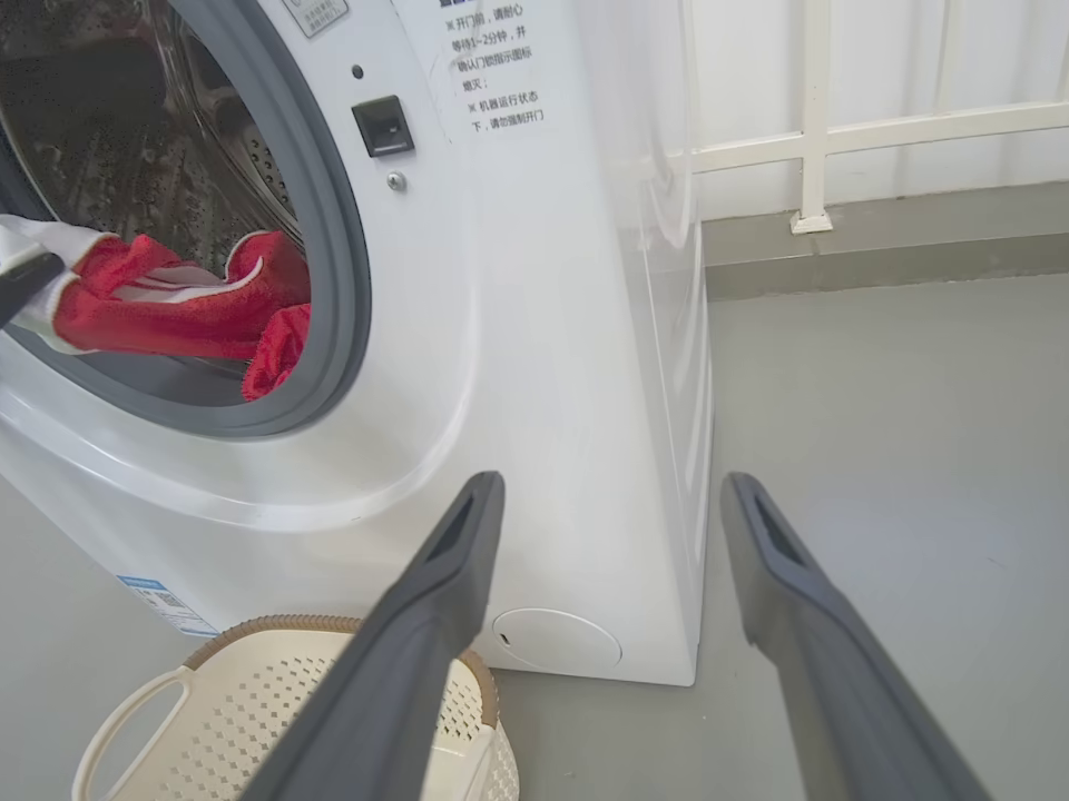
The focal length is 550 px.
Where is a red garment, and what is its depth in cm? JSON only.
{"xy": [285, 335], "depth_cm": 34.7}
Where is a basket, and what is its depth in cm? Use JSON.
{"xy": [251, 676], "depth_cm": 43.0}
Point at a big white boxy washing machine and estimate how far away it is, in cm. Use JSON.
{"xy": [162, 118], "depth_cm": 51.9}
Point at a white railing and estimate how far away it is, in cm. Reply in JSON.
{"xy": [859, 137], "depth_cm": 82.6}
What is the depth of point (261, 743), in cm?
43.9
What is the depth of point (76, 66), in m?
0.424
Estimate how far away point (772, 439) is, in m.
0.657
